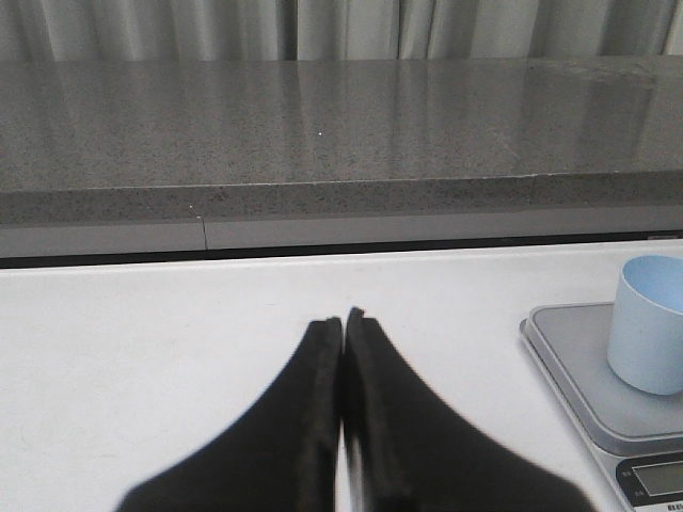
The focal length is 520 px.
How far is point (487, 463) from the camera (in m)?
0.065
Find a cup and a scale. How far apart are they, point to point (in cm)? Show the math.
Cup: at (646, 335), depth ≈ 36.4 cm
Scale: at (630, 427), depth ≈ 36.4 cm
Gap across the image ≈ 6.4 cm
Depth gap = 36.4 - 36.4 = 0.0 cm
Straight-line distance = √(gap across the image² + depth gap²) = √(6.4² + 0.0²) = 6.4 cm
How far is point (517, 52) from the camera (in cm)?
116.4
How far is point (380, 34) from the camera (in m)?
1.102
